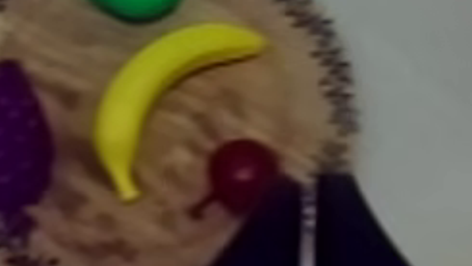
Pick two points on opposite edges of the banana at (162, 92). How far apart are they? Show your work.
Physical size ≈ 12.5 cm
Edges: (102, 164), (222, 23)
Size in the image = sqrt((222 - 102)^2 + (164 - 23)^2) = 185 px
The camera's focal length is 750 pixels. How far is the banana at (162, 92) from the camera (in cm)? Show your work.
Distance from the camera = focal length * physical size / size in the image = 750 * 12.5 / 185 = 50.7 cm
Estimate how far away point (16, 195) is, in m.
0.43
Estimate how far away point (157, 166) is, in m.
0.48
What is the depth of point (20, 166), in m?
0.43
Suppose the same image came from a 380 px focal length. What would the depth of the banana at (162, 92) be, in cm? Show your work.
Distance from the camera = focal length * physical size / size in the image = 380 * 12.5 / 185 = 25.7 cm
